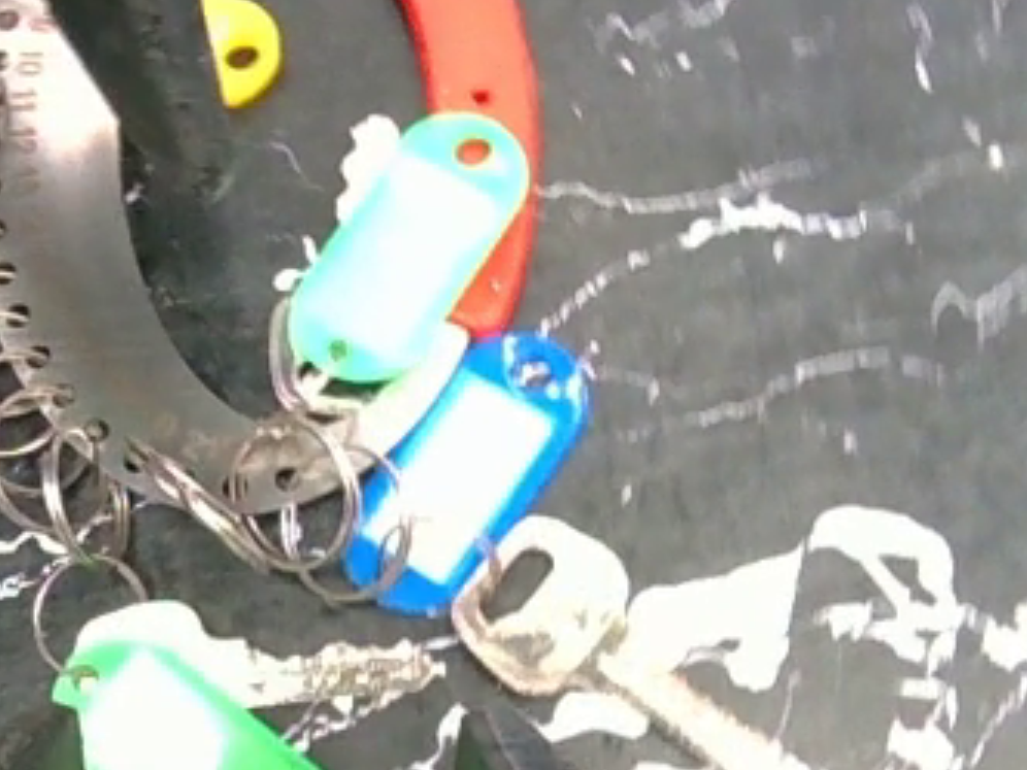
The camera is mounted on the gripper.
1. Which has fewer pixel columns between it and the image's right edge: the silver key @ (552, 650) or the yellow key @ (258, 41)?
The silver key
2. If the robot pushed the blue key @ (477, 459) sideways toward the yellow key @ (258, 41), would it push to the left or right, as seen by the camera?
Left
